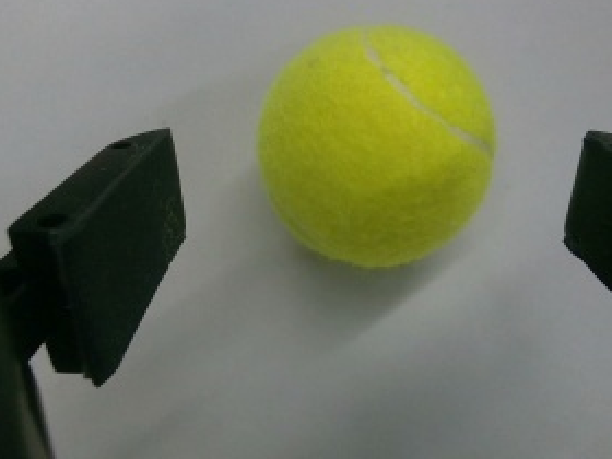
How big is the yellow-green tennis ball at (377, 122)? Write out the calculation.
Physical span: about 5.9 cm
Endpoints: (377, 27), (377, 265)
Span in pixels = 265 - 27 = 238 px
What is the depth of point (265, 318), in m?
0.145
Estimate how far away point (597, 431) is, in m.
0.148
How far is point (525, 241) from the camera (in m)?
0.167
